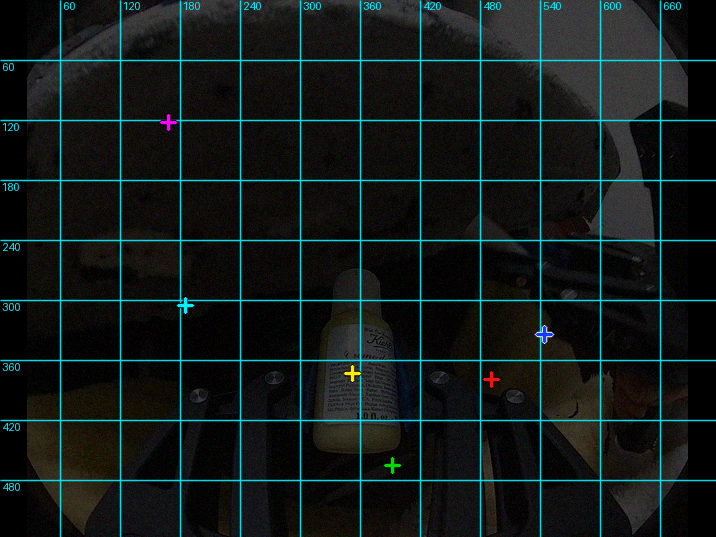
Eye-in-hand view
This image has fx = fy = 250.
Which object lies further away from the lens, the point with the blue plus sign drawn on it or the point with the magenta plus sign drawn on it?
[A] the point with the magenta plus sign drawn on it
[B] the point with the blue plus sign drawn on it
[B]
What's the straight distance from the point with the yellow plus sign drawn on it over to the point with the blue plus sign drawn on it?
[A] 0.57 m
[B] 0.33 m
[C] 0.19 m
[B]
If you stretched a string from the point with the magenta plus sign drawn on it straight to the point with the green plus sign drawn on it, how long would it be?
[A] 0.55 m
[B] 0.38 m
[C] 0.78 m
[B]
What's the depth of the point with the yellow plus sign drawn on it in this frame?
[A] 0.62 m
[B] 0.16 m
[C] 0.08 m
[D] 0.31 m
[C]
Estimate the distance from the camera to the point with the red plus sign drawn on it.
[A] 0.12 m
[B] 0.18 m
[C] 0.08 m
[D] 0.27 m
[D]
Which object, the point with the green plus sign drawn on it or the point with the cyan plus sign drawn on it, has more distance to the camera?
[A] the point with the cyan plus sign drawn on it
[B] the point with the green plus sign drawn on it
[B]
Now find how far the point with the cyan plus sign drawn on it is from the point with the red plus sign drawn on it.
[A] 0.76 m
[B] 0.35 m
[B]
